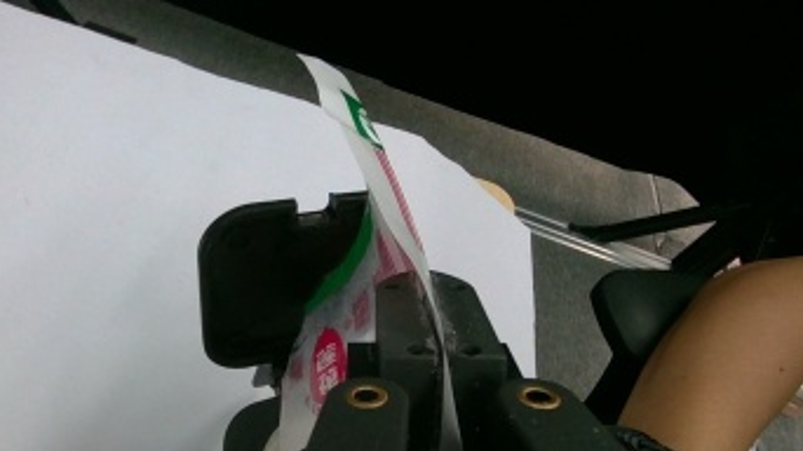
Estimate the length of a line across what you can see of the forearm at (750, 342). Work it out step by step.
Physical size ≈ 10.3 cm
Endpoints: (709, 281), (788, 400)
Apparent size = sqrt((788 - 709)^2 + (400 - 281)^2) = 143 px
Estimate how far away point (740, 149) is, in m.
1.226
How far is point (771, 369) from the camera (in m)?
0.320
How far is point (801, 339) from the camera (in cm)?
33.8
